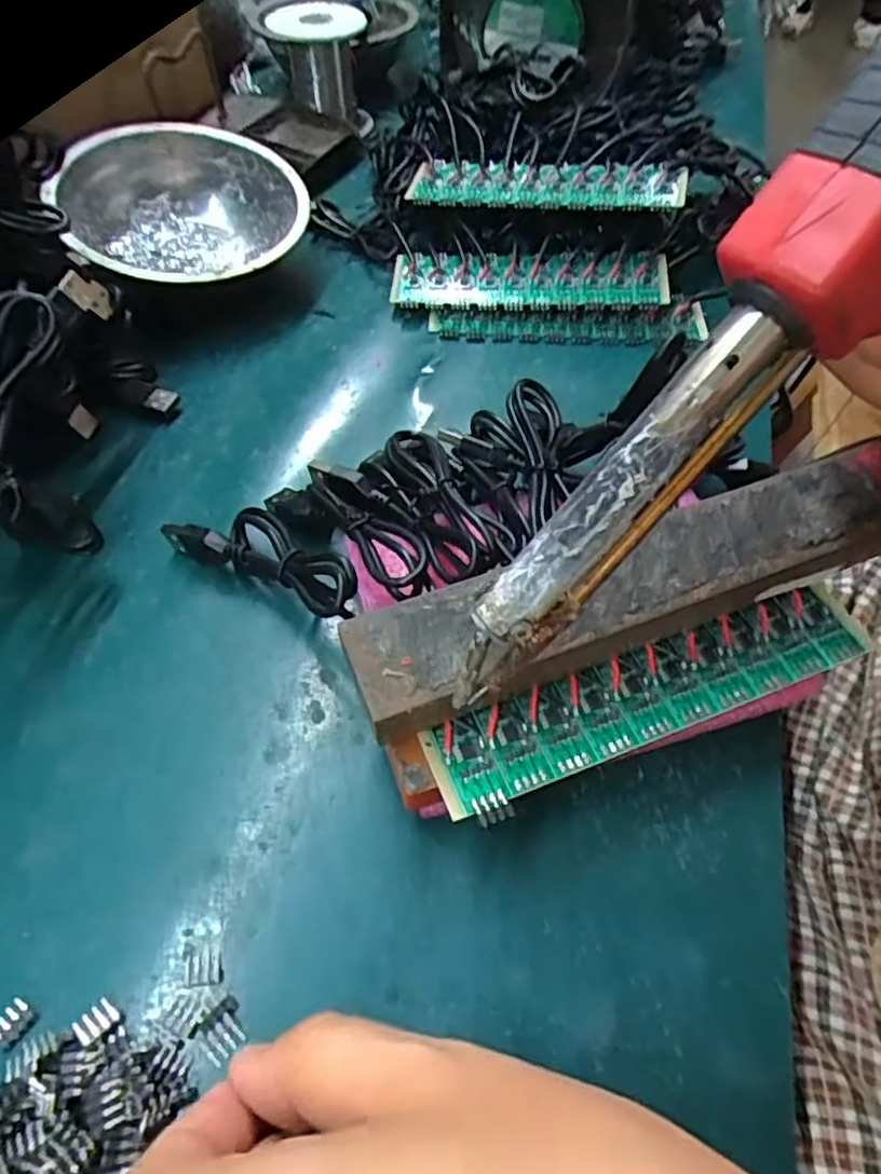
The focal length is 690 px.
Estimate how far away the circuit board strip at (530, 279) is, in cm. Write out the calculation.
Opposite edges: (391, 283), (668, 281)
Actual span ≈ 14.6 cm
Span in the image = √((668 - 391)² + (283 - 281)²) = 277 px
Depth = focal length · actual span / span in the image = 690 · 14.6 / 277 = 36.4 cm
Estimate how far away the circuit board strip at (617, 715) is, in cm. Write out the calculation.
Opposite edges: (436, 786), (847, 612)
Actual span ≈ 13.3 cm
Span in the image = √((847 - 436)² + (786 - 612)²) = 446 px
Depth = focal length · actual span / span in the image = 690 · 13.3 / 446 = 20.6 cm
